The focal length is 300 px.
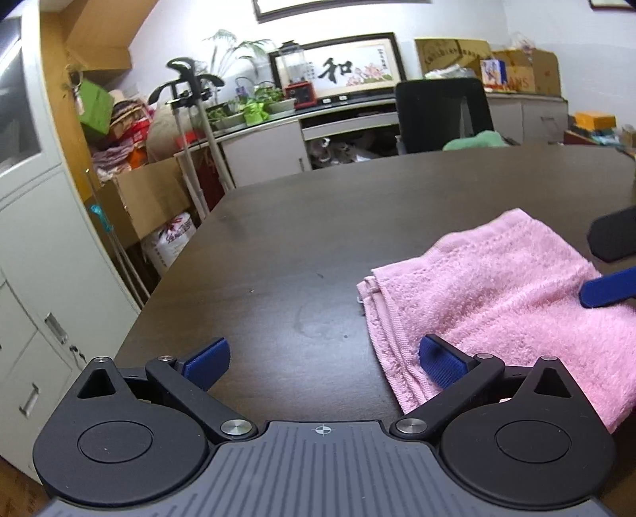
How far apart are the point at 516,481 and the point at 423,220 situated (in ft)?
0.90

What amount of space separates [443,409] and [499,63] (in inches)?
76.20

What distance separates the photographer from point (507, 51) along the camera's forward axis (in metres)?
1.20

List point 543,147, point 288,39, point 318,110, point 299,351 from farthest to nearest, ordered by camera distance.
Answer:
point 288,39 > point 318,110 > point 543,147 > point 299,351

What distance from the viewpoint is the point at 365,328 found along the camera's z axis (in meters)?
0.19

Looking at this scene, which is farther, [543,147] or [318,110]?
[318,110]

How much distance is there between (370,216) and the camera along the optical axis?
0.32 m

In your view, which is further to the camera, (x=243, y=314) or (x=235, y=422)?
(x=243, y=314)

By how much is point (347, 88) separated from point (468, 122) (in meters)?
0.89

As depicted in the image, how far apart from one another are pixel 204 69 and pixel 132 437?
1.91m

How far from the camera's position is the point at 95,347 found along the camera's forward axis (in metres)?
0.74

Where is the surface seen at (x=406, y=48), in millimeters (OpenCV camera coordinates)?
(541, -1459, 1512)

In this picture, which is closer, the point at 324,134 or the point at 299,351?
the point at 299,351

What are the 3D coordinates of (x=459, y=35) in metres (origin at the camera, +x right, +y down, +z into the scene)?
(0.933, -1.617, 1.415)

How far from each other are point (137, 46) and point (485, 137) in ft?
7.62

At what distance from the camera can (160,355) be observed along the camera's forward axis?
0.20m

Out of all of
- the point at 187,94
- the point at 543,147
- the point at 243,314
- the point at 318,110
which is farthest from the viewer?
the point at 318,110

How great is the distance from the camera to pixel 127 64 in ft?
4.57

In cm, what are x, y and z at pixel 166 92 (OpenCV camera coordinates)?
(-98.9, -109.9, 141.2)

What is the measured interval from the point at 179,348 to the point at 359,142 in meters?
1.56

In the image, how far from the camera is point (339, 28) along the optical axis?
1.45 meters

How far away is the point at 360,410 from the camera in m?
0.14

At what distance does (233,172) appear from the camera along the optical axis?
1420 millimetres
